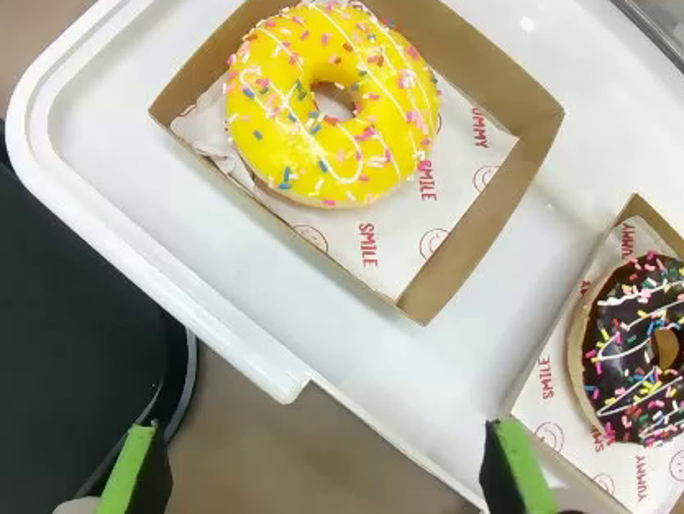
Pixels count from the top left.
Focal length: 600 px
Find out if the surface at (602,334) is farther than 16 cm from the camera Yes
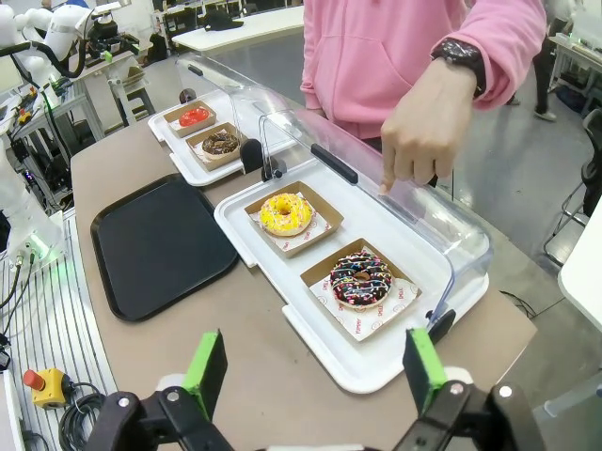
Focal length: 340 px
Find out if the black tray seen at (161,242) is farther than 100 cm from the camera No
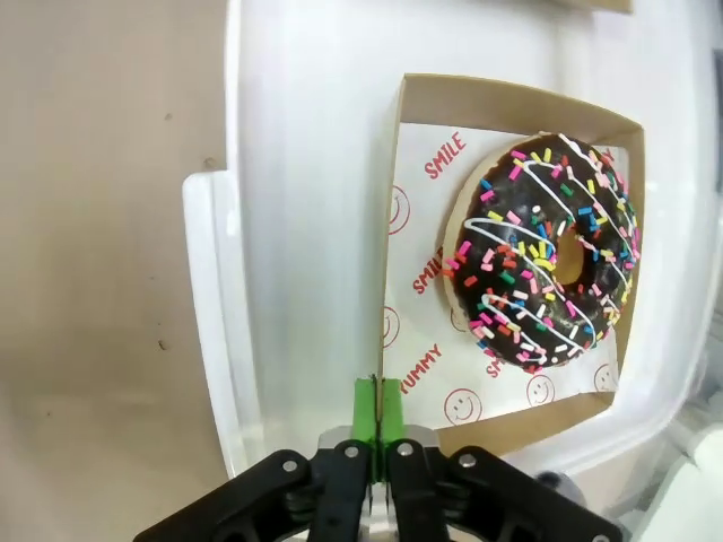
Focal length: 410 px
Find out if the brown cardboard holder seen at (508,107) is farther than 6 cm from the camera Yes
